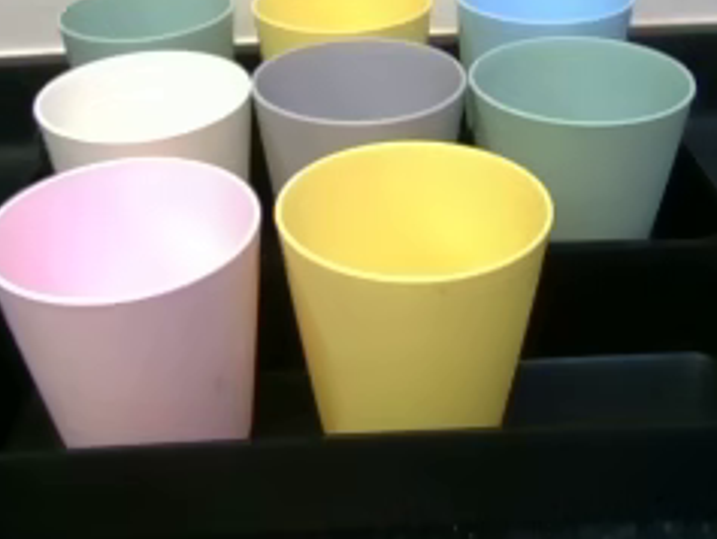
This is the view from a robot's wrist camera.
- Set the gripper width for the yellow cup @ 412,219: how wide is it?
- 6.3 cm
